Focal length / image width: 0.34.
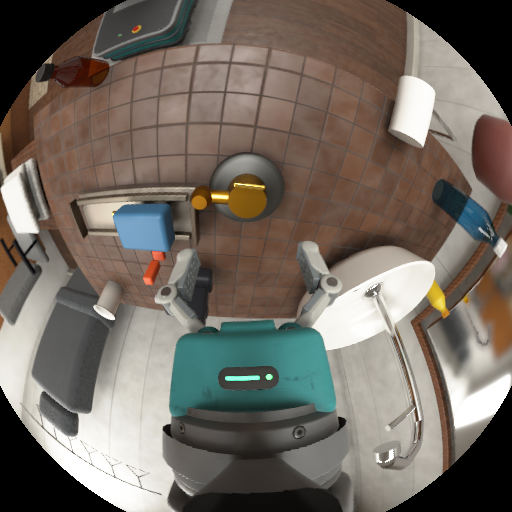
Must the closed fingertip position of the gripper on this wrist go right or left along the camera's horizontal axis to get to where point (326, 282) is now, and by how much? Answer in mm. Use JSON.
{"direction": "right", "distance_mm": 44}

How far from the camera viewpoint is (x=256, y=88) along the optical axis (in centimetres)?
15.7

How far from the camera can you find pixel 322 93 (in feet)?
0.519

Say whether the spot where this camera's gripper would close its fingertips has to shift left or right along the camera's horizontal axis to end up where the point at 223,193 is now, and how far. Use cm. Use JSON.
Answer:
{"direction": "left", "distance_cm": 3.7}

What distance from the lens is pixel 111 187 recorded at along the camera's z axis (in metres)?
0.229

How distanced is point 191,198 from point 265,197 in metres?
0.097

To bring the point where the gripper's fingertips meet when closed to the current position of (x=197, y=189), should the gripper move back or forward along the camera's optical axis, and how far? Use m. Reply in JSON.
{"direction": "forward", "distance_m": 0.082}

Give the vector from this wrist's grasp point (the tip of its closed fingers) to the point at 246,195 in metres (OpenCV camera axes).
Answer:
(-0.006, -0.077, 0.098)

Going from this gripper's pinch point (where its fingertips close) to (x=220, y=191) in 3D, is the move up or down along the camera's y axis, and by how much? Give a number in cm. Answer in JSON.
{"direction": "up", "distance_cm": 8.4}

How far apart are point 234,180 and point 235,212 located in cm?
4.6

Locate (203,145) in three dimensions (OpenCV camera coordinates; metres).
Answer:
(-0.078, -0.164, 0.212)

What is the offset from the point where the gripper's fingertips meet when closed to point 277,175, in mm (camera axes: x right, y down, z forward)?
(38, -117, 116)

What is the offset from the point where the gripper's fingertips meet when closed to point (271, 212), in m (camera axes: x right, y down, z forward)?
(0.032, -0.070, 0.161)

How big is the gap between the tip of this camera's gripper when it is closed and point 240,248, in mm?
233

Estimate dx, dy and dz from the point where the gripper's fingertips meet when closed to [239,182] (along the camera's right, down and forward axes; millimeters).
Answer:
(-16, -94, 92)

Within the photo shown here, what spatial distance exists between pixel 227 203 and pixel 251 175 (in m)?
0.053

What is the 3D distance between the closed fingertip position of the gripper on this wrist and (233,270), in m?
0.281

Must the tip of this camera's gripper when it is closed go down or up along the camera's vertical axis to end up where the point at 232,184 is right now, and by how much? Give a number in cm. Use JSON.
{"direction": "up", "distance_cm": 9.5}

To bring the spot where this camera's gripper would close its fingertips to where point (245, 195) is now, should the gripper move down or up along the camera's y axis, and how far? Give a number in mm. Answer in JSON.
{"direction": "up", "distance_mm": 77}

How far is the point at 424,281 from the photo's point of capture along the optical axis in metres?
0.320
